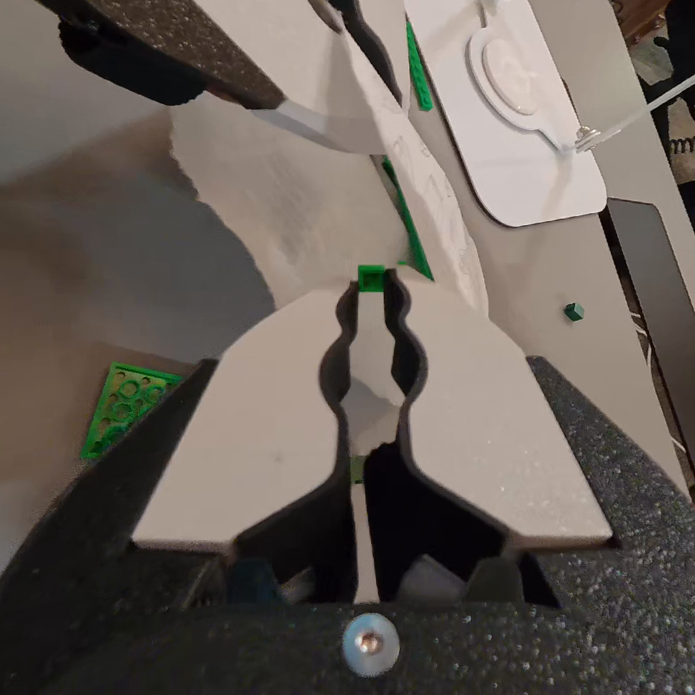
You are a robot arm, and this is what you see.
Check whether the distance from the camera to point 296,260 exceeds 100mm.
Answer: yes
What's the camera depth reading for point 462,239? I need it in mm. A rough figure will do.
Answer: 149mm
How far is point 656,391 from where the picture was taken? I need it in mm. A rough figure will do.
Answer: 372mm
